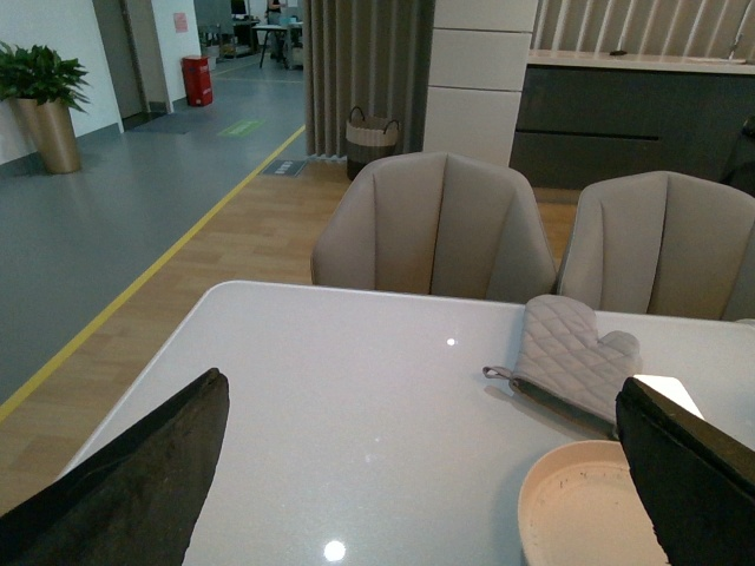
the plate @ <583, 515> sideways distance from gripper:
right 18.7 centimetres
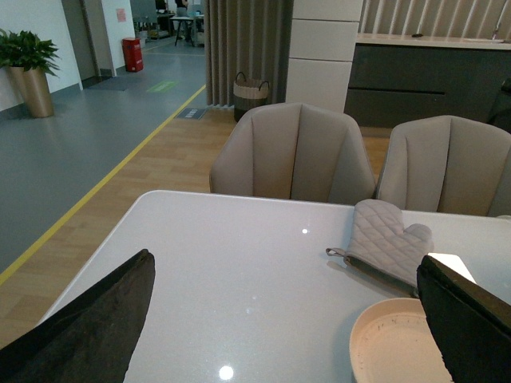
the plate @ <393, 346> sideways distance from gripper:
right 18.5 centimetres
